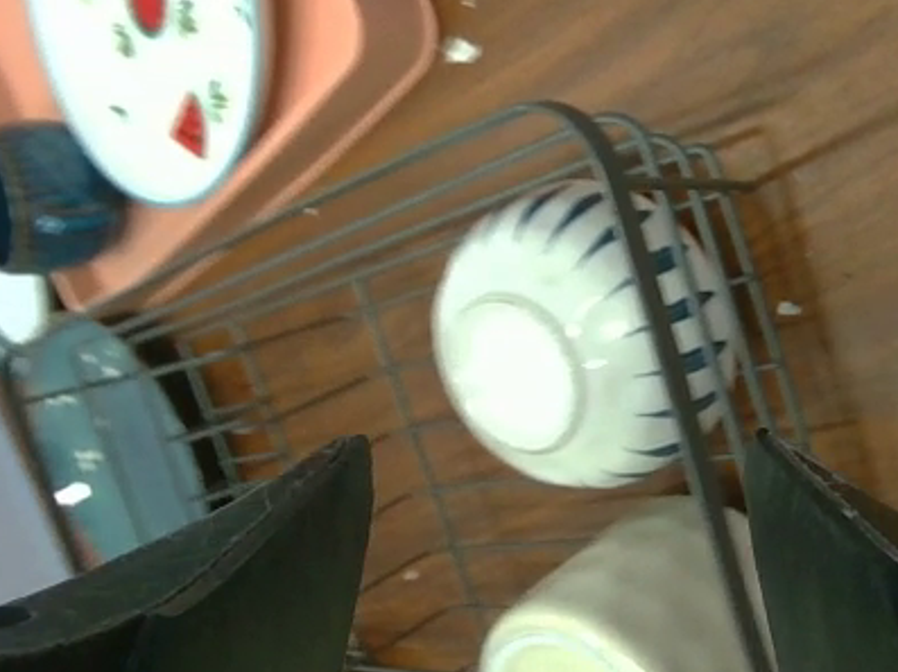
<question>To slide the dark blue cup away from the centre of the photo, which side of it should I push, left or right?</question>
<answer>Right</answer>
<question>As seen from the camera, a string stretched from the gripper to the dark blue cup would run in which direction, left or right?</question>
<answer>Left</answer>
